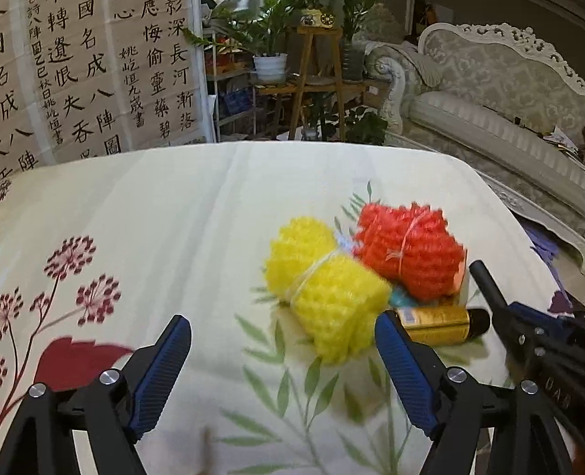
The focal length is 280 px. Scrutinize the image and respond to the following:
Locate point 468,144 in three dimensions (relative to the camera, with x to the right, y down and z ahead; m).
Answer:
(0.958, -0.509, 1.254)

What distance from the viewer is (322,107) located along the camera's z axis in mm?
1316

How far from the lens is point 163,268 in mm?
190

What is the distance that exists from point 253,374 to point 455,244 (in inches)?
5.37

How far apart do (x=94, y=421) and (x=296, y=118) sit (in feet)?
4.351

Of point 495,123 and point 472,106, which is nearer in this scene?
point 495,123

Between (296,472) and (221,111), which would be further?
(221,111)

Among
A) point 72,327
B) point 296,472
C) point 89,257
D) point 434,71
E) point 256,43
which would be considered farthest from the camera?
point 434,71

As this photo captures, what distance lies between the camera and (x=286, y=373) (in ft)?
0.458

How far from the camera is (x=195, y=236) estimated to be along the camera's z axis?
0.214m

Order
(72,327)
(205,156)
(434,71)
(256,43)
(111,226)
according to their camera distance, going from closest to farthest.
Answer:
(72,327), (111,226), (205,156), (256,43), (434,71)

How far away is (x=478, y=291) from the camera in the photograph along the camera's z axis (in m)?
0.181

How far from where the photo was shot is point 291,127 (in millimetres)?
1262

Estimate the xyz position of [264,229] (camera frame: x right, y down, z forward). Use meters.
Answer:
(-0.022, -0.006, 0.223)

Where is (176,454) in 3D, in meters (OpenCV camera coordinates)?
(-0.056, 0.107, 0.100)

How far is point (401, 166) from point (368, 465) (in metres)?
0.300

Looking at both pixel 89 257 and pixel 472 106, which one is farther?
pixel 472 106

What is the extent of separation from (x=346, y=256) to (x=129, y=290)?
0.148 metres

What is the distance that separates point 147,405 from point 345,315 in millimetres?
92

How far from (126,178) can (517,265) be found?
16.42 inches

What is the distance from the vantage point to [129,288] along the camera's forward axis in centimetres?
17.3

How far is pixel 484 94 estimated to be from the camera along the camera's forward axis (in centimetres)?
146.2

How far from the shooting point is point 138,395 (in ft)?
0.207
